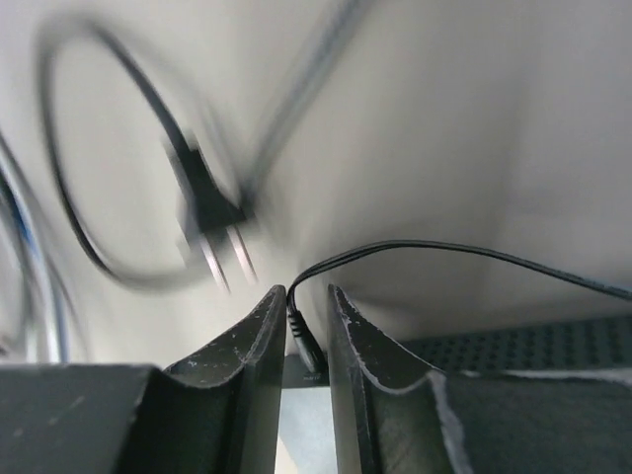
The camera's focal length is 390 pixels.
Along the camera's viewing axis, the small black plug at x=308, y=346 is 148 millimeters out.
For pixel x=59, y=284 versus pixel x=574, y=116, the deeper object is pixel x=59, y=284.
The depth at pixel x=437, y=229 is 123 millimeters.
In camera coordinates, pixel x=273, y=217 has a depth of 155 millimeters.
In this image, the depth of pixel x=606, y=84 is roughly 89 millimeters.
Looking at pixel x=263, y=38 and pixel x=28, y=421, what sits nearer the lens is pixel x=28, y=421.
